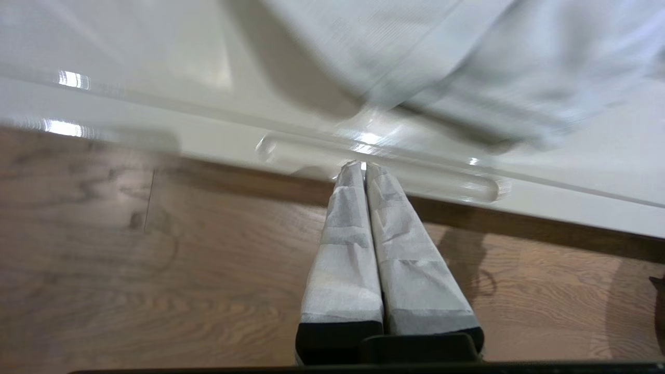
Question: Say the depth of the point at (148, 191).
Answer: 0.680 m

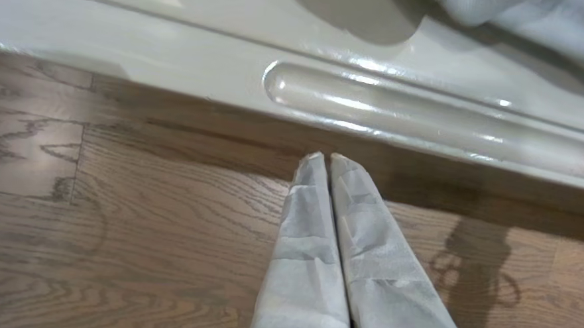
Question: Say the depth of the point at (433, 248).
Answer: 0.804 m

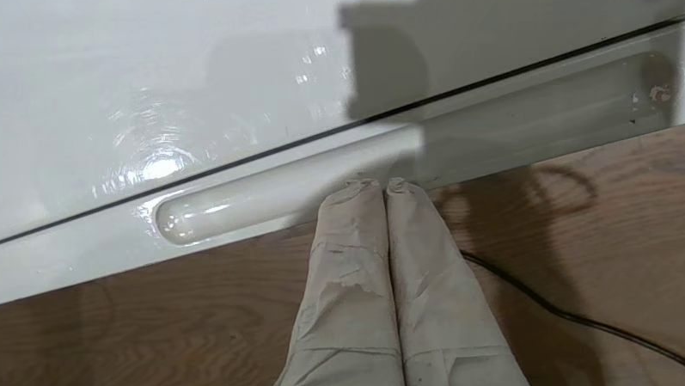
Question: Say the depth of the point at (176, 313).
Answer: 0.894 m

